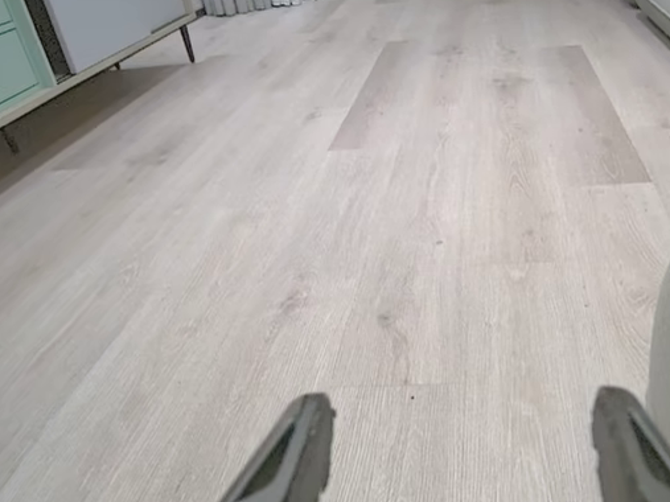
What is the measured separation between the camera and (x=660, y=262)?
1.00 m

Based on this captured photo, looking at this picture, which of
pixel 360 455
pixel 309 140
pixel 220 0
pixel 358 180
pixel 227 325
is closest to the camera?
pixel 360 455

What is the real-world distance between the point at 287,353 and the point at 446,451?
0.32 meters

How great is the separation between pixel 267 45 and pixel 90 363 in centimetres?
221.9

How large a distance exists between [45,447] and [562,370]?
2.226 ft

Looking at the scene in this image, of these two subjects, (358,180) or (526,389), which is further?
(358,180)

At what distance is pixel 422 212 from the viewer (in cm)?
132.0

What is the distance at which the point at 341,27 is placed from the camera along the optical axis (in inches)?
126.02

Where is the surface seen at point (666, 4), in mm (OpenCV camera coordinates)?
(1067, -804, 2037)

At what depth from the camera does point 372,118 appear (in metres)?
1.92

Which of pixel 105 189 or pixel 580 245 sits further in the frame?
pixel 105 189

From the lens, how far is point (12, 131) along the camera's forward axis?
232.0 centimetres

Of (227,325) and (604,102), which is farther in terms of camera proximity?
(604,102)

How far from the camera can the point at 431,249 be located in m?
1.18

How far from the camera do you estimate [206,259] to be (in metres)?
1.29

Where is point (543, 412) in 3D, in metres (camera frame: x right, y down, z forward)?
(0.253, 0.199, 0.765)

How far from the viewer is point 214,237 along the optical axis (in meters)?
1.38

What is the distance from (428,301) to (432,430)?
289 mm

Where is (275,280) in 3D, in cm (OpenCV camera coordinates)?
(-10.0, 5.4, 118.2)

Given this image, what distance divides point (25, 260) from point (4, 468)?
24.88 inches

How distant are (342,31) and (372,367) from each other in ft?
8.06

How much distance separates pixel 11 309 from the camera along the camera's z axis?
125.6 centimetres

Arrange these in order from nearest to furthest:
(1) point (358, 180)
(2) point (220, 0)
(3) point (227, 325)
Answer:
1. (3) point (227, 325)
2. (1) point (358, 180)
3. (2) point (220, 0)
